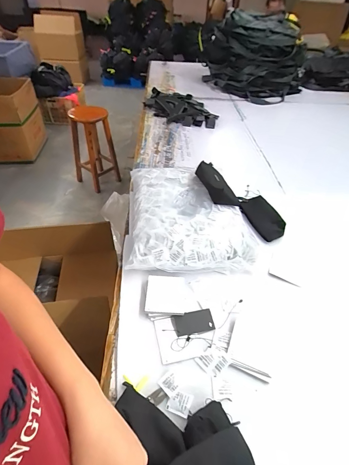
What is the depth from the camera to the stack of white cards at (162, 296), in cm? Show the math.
Opposite edges: (164, 276), (164, 316)
True size across the line of sight ≈ 9.8 cm
Size in the image = 316 - 276 = 40 px
Focal length ≈ 270 px
Distance = focal length * true size / size in the image = 270 * 9.8 / 40 = 66.2 cm
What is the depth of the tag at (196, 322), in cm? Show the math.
Opposite edges: (174, 327), (212, 319)
True size across the line of sight ≈ 9.2 cm
Size in the image = sqrt((212 - 174)^2 + (327 - 319)^2) = 39 px
Distance = focal length * true size / size in the image = 270 * 9.2 / 39 = 63.7 cm
